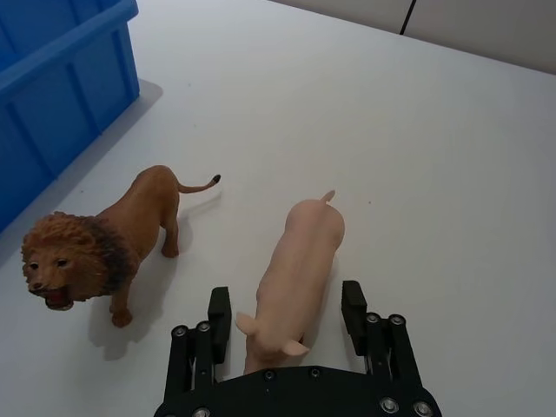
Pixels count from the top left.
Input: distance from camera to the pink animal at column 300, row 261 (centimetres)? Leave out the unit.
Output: 15.2
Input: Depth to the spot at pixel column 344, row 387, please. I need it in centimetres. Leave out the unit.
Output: 10.5
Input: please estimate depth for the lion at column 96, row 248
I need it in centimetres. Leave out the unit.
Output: 12.3
